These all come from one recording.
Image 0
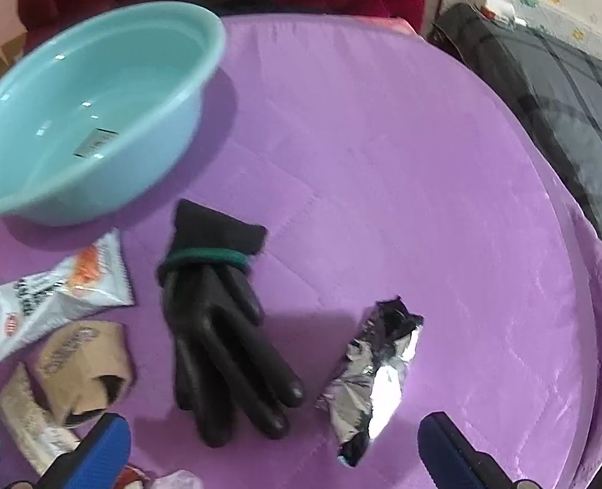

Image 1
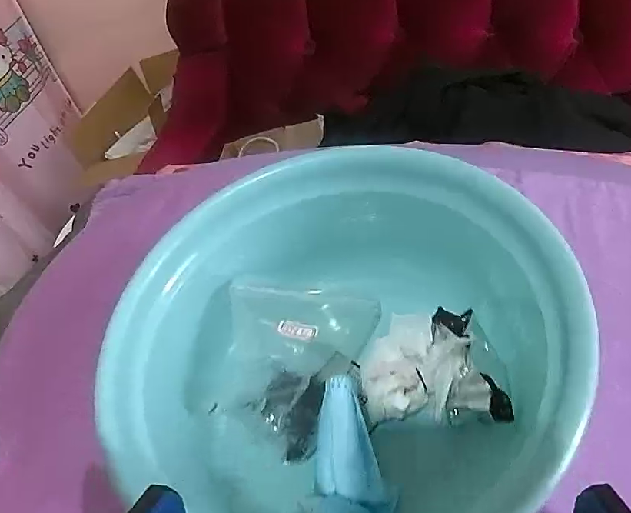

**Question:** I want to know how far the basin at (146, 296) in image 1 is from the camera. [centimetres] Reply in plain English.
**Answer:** I'd estimate 28.8 centimetres.

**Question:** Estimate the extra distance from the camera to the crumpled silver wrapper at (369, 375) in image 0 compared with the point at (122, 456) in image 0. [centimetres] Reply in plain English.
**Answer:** By about 8.7 centimetres.

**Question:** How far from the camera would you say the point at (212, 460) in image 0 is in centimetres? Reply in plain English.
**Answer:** The point at (212, 460) in image 0 sits about 17.7 centimetres away.

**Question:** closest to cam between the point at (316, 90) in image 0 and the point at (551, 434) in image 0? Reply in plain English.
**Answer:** Looks like the point at (551, 434) in image 0.

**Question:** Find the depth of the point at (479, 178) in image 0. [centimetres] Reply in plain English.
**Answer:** About 27.2 centimetres from the camera.

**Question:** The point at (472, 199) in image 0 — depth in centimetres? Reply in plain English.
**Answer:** Approximately 26.1 centimetres.

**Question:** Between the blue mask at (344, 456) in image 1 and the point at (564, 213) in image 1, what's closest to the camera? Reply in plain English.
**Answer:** The blue mask at (344, 456) in image 1, it seems.

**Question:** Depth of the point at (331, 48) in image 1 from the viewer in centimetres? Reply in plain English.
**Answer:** I'd say 93.7 centimetres.

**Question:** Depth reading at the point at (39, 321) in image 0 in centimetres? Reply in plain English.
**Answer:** It's roughly 19.3 centimetres from the lens.

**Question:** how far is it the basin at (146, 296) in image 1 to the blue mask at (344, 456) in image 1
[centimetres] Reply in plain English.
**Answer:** About 15.7 centimetres, straight-line.

